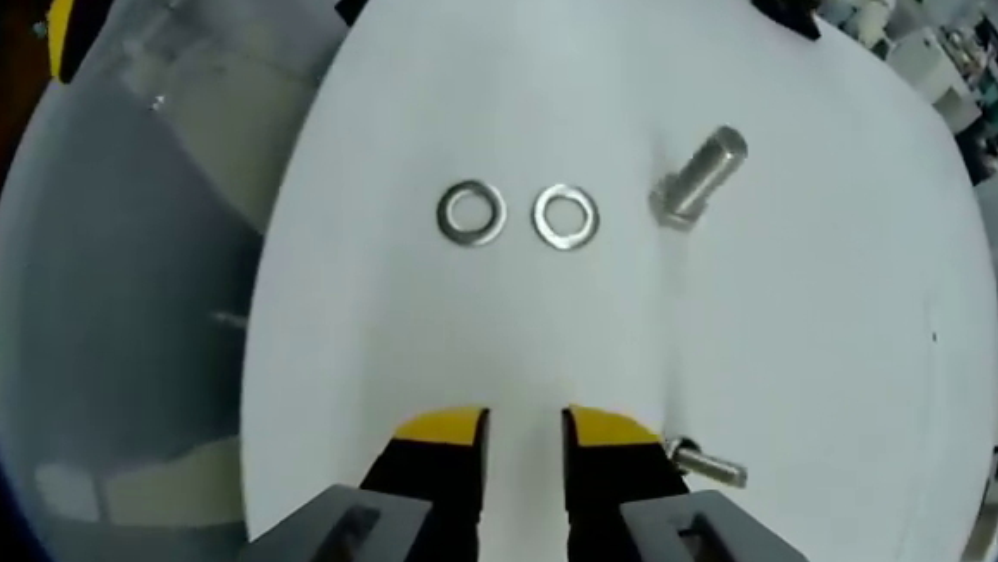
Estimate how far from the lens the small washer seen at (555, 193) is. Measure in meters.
Somewhere near 0.191 m.

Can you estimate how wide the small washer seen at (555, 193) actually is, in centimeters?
I'd say 3.5 cm.

